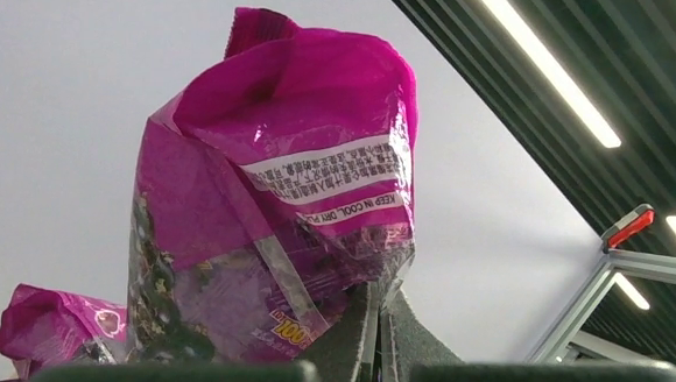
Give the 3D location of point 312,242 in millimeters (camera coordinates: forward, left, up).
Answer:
(141, 7, -15)

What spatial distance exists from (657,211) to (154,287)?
3.33 meters

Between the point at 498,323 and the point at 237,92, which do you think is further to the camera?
the point at 498,323

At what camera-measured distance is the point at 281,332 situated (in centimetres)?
14.6

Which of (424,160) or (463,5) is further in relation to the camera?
(463,5)

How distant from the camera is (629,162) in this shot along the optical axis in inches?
106.50

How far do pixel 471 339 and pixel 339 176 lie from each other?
2.497 feet

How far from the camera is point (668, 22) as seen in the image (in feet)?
6.28

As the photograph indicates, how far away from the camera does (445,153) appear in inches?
31.58

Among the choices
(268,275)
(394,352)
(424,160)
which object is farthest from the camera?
(424,160)

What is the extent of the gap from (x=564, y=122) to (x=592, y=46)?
0.68 meters

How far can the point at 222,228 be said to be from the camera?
149mm

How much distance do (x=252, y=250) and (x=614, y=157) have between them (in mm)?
3115

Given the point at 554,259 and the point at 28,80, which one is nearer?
the point at 28,80

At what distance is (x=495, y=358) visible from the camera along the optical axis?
827mm

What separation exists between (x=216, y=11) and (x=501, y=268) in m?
0.59

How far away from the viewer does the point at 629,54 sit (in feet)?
7.17

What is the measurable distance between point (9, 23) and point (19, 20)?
0.038 ft

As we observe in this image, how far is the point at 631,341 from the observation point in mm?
4571

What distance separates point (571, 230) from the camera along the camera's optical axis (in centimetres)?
85.6

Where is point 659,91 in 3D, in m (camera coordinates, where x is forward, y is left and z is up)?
(2.201, -1.489, 0.466)

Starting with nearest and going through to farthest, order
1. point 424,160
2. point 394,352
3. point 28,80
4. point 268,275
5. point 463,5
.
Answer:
point 394,352
point 268,275
point 28,80
point 424,160
point 463,5

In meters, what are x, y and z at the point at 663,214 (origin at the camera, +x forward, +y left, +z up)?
(2.798, -1.949, -0.139)
